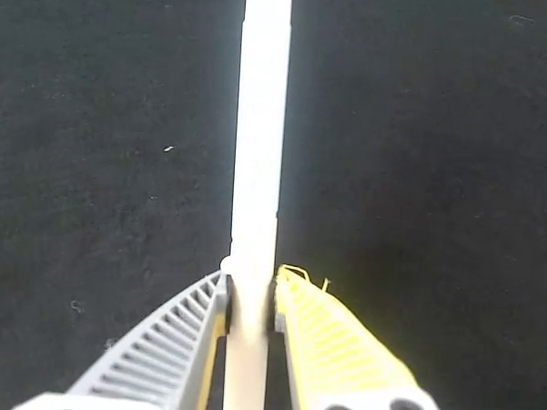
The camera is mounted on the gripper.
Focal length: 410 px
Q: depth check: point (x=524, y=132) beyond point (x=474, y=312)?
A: yes
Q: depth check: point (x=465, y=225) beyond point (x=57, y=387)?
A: yes
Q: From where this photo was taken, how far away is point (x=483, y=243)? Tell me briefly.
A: Approximately 7.5 inches.
